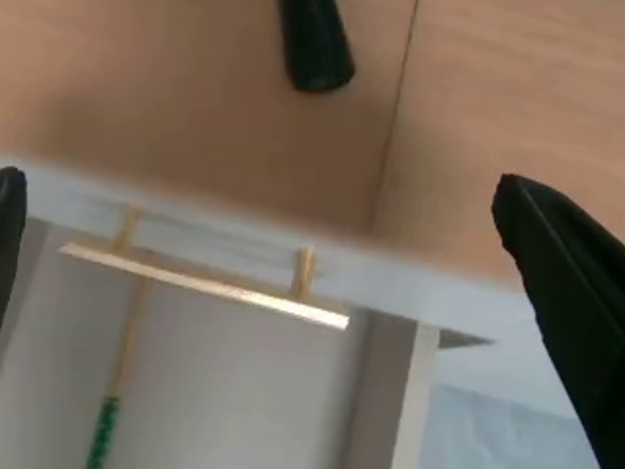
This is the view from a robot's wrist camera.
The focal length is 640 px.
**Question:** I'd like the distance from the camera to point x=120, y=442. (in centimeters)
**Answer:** Point x=120, y=442 sits about 58.2cm away.

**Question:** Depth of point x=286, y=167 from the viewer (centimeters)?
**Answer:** The camera is 20.4cm from point x=286, y=167.

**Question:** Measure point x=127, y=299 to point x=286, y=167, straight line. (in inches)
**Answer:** Estimated: 17.3in.

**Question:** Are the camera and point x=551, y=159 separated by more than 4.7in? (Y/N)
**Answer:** Y

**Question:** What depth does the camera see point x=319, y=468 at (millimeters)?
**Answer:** The depth is 608mm.

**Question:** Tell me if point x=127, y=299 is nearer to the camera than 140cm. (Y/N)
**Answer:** Y

